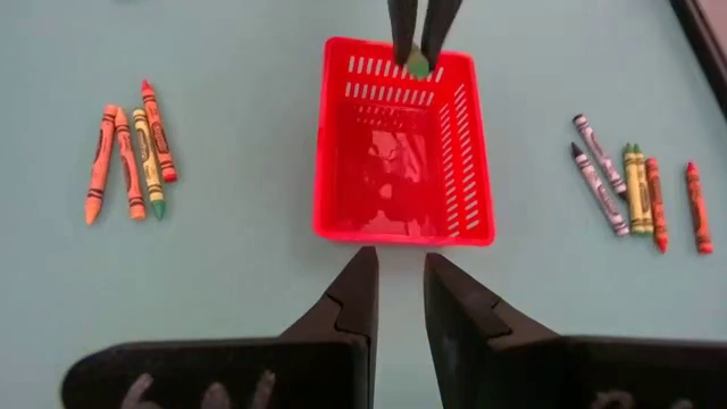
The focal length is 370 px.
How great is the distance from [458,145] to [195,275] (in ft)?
0.69

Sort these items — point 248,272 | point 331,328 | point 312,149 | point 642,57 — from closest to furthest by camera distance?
point 331,328
point 248,272
point 312,149
point 642,57

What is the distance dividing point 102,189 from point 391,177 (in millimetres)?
208

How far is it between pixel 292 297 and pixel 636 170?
31.9 cm

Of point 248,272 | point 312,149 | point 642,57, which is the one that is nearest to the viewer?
point 248,272

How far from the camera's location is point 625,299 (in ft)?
0.94

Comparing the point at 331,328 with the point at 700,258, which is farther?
the point at 700,258

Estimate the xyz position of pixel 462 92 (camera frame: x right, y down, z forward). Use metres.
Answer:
(0.073, -0.088, 0.284)

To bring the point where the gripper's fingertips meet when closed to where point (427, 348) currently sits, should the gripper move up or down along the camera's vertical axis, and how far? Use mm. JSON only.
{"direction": "down", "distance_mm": 79}

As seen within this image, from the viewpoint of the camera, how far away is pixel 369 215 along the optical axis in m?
0.28

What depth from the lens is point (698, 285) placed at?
300mm

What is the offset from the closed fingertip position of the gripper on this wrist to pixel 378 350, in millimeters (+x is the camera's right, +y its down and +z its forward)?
(-4, 78, 136)

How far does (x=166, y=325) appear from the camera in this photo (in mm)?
230

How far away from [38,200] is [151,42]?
0.15m

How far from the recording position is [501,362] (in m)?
0.06

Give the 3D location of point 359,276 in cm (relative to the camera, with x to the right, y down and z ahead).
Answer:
(-0.2, 1.6, 8.4)

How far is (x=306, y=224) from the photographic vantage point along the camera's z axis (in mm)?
270

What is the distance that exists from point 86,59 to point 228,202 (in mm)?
171

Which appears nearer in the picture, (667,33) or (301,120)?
(301,120)

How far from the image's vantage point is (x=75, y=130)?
26.7 centimetres

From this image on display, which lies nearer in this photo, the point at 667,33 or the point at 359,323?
the point at 359,323

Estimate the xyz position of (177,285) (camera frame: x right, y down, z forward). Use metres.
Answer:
(-0.126, 0.053, 0.240)

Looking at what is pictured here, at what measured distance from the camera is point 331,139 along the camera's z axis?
0.27 m

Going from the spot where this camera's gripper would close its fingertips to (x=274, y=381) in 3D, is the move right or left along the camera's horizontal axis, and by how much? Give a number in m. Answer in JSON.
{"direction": "left", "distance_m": 0.020}

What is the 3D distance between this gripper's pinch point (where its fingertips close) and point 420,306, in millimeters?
164

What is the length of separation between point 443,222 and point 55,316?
0.26 meters

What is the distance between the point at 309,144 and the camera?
0.968ft
